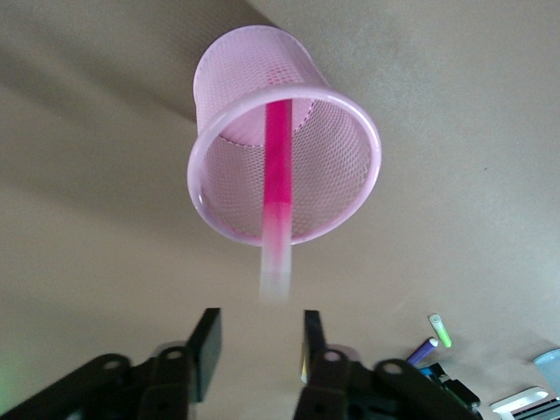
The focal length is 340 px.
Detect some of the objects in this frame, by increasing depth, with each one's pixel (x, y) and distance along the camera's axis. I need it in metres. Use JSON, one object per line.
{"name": "pink marker", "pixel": [276, 269], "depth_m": 0.146}
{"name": "pink mesh pen holder", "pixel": [336, 150], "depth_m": 0.194}
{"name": "green marker", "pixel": [436, 321], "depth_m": 0.534}
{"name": "purple marker", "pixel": [423, 350], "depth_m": 0.598}

